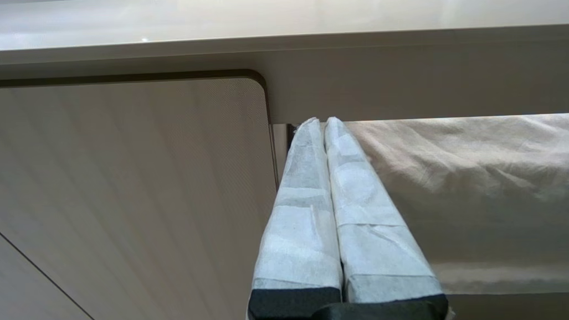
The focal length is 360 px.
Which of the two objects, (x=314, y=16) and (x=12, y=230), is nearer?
(x=314, y=16)

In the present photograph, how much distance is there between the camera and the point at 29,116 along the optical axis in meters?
0.38

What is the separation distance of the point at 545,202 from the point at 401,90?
0.45m

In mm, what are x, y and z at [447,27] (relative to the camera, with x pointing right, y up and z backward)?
(143, 116, -306)

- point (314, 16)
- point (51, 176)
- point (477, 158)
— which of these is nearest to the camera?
point (314, 16)

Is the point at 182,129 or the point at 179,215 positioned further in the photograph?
the point at 179,215

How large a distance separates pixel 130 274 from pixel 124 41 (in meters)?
0.43

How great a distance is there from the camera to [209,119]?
372mm

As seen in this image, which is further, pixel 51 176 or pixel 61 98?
pixel 51 176

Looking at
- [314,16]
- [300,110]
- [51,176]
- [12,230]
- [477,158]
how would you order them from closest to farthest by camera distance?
1. [314,16]
2. [300,110]
3. [51,176]
4. [12,230]
5. [477,158]

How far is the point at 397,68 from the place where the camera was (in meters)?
0.34

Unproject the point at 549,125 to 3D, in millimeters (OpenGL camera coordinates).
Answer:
(486, 63, -641)

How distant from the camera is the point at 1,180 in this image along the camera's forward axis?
45.6 cm

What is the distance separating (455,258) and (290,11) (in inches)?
22.11

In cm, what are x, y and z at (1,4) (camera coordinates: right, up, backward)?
(-32.7, 18.0, -41.6)

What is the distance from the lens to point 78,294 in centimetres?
67.8

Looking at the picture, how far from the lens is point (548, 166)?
0.61 meters

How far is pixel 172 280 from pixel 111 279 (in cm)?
10.5

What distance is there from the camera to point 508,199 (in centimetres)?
62.6

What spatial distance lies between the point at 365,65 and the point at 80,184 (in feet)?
1.22

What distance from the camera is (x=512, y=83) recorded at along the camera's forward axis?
347 mm

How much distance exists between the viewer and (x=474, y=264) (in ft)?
2.18

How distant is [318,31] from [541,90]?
0.777ft
